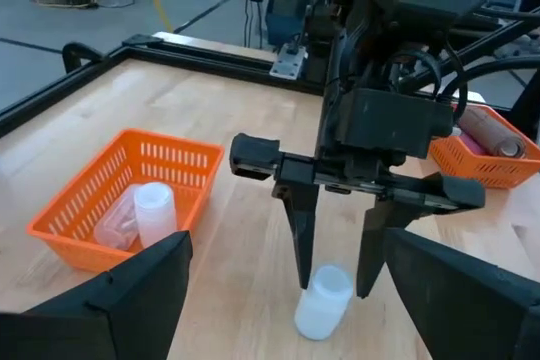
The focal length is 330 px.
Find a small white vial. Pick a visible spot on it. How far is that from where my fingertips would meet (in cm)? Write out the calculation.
Where the fingertips would meet: pixel (289, 240), depth: about 11.0 cm
Small white vial: pixel (322, 306), depth: about 22.7 cm
Ahead = object depth - fingertip depth = 22.7 - 11.0 = 11.7 cm
Right of the fingertips: about 3.4 cm
Down from the fingertips: about 6.7 cm
Distance = sqrt(ahead^2 + right^2 + down^2) = sqrt(11.7^2 + 3.4^2 + 6.7^2) = 13.9 cm
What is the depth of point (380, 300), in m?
0.289
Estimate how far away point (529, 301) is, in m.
0.059
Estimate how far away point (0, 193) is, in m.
0.333
